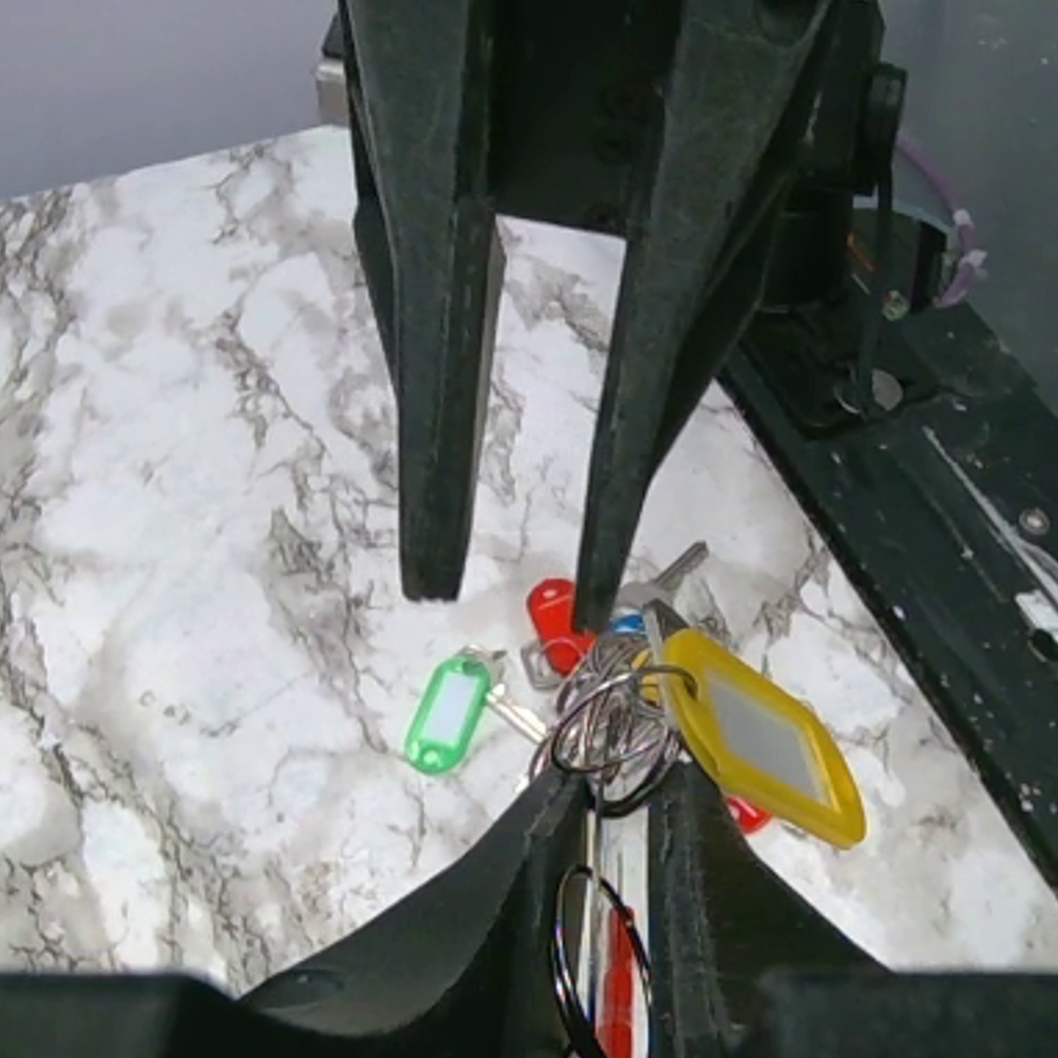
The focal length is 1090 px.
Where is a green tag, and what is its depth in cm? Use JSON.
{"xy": [447, 721], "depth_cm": 40.1}
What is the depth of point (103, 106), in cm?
61.3
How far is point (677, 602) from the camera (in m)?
0.435
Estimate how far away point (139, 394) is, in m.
0.507
